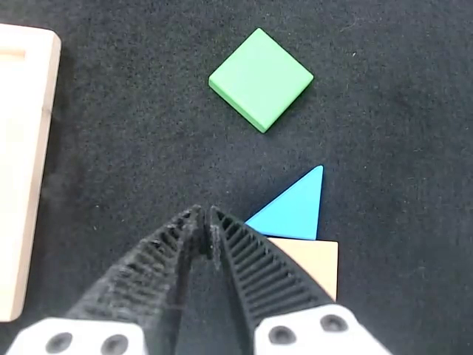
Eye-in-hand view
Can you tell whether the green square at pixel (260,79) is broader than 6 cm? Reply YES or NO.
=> NO
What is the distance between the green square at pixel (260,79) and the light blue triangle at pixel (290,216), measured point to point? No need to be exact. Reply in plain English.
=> Just about 6 cm.
